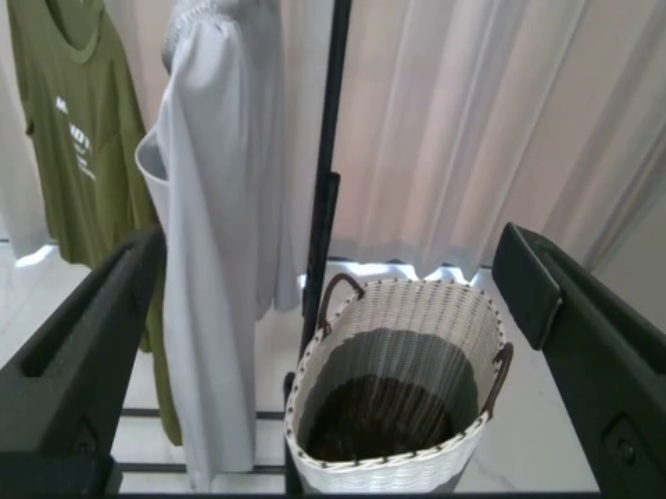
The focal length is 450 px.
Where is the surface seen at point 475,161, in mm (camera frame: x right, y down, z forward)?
(460, -288, 1491)

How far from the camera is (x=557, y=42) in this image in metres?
1.26

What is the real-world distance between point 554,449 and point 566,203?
83.6 centimetres

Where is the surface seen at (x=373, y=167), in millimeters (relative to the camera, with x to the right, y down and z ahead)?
(129, -267, 1456)

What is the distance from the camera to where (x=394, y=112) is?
1349 millimetres

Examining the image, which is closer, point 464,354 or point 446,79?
point 464,354

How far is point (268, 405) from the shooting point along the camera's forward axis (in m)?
1.18

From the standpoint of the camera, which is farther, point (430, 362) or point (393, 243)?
point (393, 243)

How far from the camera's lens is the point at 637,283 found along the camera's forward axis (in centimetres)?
129.8

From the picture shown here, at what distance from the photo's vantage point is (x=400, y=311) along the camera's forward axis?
1015mm

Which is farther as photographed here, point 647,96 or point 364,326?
point 647,96

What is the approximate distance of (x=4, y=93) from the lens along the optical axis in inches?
48.10

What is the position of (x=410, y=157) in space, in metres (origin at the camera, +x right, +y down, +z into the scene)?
(0.243, -0.296, 1.451)

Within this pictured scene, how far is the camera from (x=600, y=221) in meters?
1.67

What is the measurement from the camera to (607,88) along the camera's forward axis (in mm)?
1372

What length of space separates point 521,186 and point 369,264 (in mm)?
587

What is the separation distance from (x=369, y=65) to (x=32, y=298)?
49.18 inches

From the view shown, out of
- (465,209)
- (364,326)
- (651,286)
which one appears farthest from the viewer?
(465,209)

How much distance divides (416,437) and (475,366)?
0.860ft

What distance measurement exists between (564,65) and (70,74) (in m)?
1.30

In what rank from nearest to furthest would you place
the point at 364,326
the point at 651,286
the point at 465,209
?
1. the point at 364,326
2. the point at 651,286
3. the point at 465,209

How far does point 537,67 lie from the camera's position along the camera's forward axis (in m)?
1.30

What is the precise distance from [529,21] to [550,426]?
1.10m
